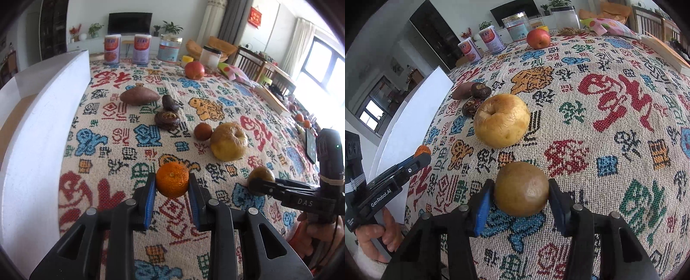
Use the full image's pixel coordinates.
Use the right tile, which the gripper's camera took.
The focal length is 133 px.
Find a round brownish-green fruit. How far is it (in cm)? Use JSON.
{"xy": [522, 191], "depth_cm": 9.4}
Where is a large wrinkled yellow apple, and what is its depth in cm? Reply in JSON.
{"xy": [502, 120], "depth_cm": 12.9}
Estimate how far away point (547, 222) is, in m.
0.107
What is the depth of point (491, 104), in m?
0.140
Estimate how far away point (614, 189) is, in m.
0.097
